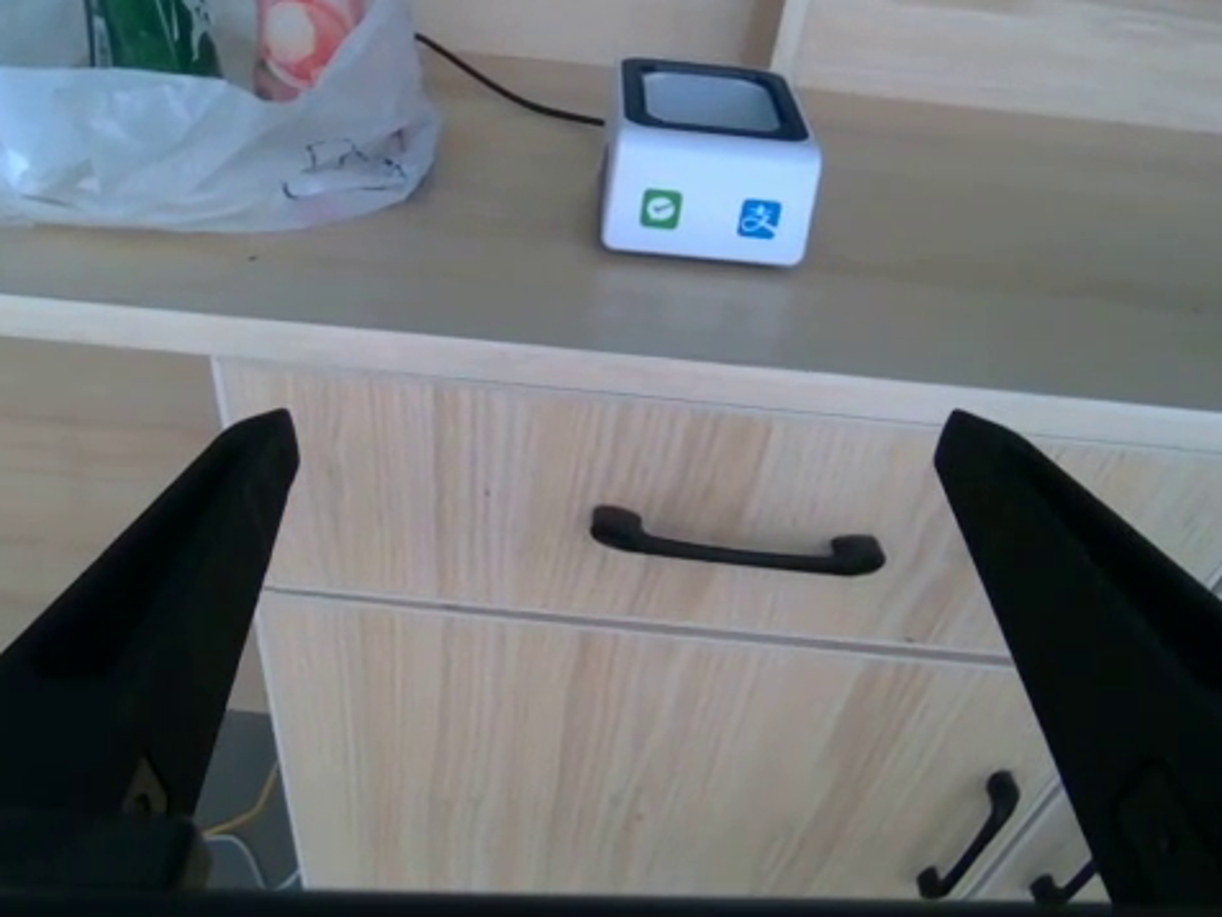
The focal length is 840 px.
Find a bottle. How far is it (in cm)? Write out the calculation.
Position in the image: (142, 39)
Endpoints: (91, 34), (211, 34)
Size in pixels = 211 - 91 = 120 px
Real size ≈ 5.8 cm
Distance = focal length · real size / size in pixels = 840 · 5.8 / 120 = 40.6 cm
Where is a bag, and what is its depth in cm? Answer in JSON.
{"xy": [1, 134], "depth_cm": 28.0}
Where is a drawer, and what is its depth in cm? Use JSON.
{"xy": [463, 471], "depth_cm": 35.6}
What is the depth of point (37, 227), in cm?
35.4
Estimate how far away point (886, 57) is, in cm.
69.7
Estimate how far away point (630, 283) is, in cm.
36.4
